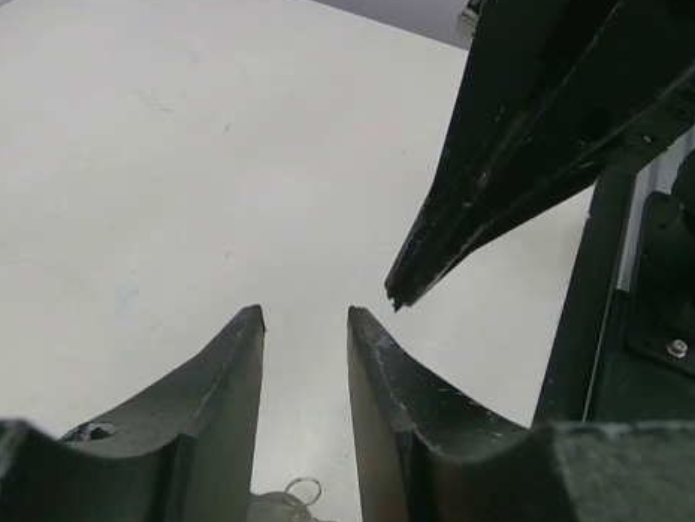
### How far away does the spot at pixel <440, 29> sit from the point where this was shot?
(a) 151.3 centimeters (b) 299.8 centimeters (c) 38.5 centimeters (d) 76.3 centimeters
(d) 76.3 centimeters

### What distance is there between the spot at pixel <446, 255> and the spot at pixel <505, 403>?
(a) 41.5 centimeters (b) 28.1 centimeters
(b) 28.1 centimeters

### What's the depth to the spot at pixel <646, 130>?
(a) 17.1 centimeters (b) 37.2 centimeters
(a) 17.1 centimeters

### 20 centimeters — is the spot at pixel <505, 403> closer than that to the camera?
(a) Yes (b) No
(b) No

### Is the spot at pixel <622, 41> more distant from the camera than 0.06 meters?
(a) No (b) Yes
(b) Yes

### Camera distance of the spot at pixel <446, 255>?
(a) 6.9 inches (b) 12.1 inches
(a) 6.9 inches

